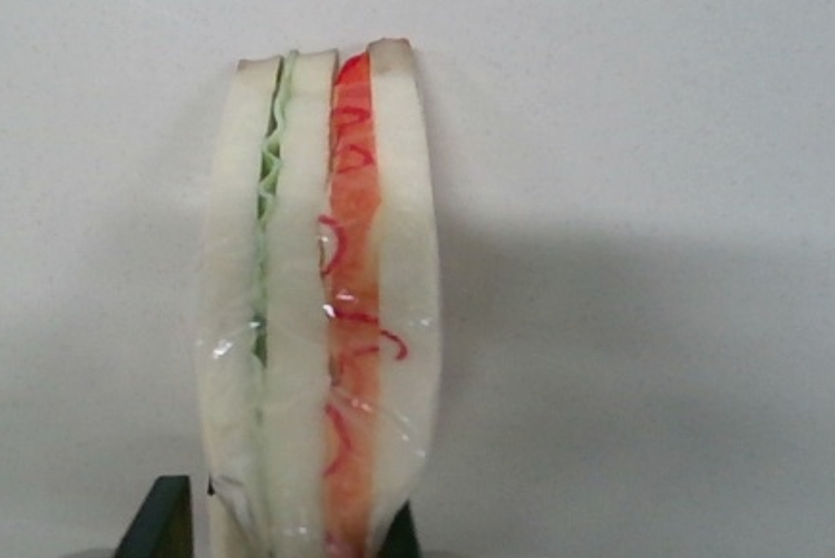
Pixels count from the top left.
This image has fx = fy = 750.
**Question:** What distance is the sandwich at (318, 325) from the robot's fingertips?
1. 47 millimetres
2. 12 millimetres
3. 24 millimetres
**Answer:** 1

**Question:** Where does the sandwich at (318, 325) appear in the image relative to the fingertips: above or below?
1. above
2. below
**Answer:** 1

